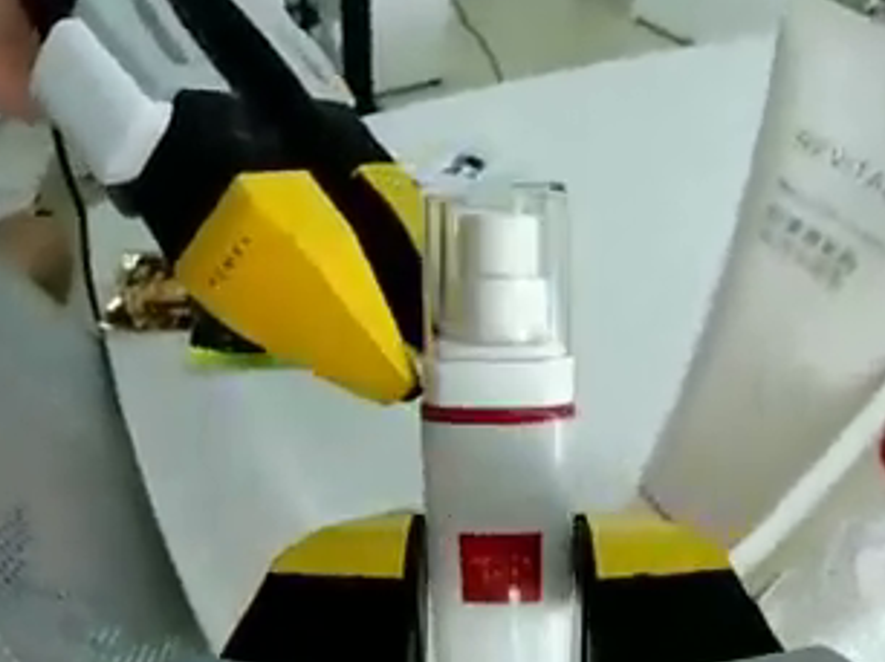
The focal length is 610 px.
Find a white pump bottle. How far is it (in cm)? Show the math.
Position in the image: (498, 521)
Endpoints: (424, 466), (568, 464)
Span in the image = sqrt((568 - 424)**2 + (466 - 464)**2) = 144 px
Actual span ~ 2.6 cm
Depth = focal length * actual span / span in the image = 610 * 2.6 / 144 = 11.0 cm
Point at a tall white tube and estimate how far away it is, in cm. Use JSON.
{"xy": [845, 244], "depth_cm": 10.7}
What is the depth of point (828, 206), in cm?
10.8
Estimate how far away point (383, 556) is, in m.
0.09
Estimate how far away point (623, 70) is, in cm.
54.7
